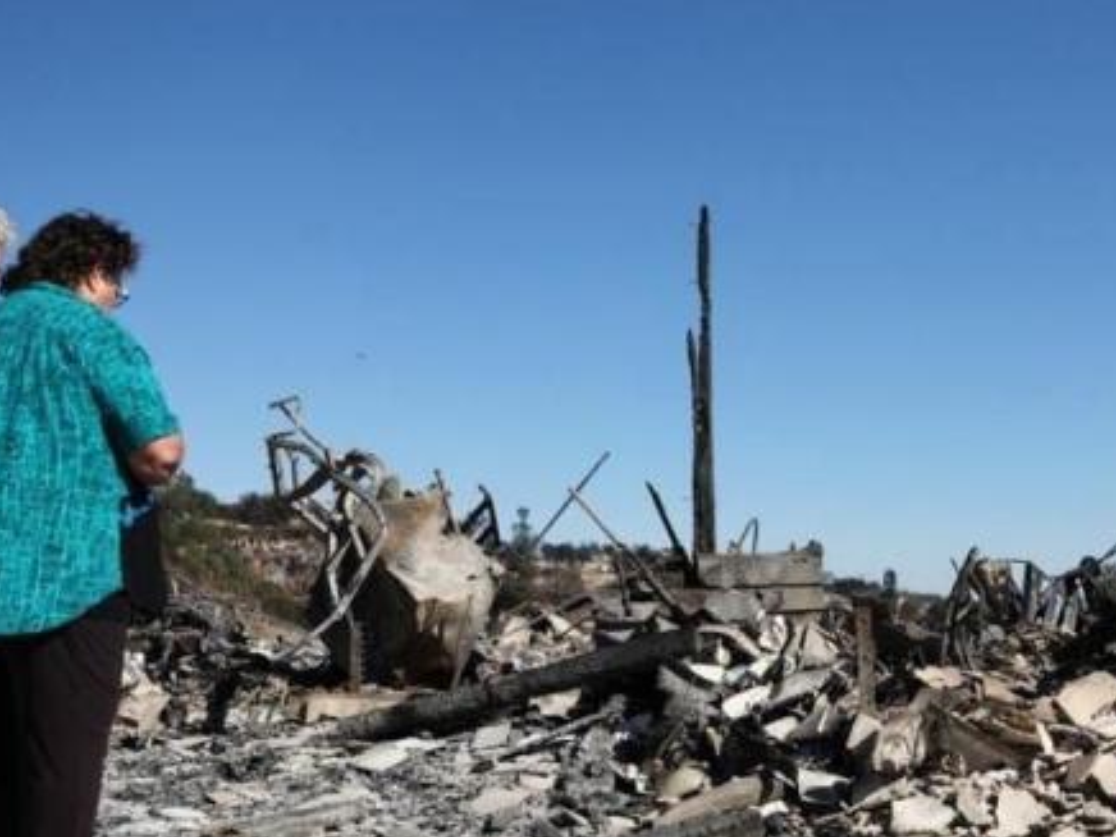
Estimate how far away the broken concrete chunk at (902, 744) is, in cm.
553.5
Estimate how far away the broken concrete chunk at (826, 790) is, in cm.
555.5
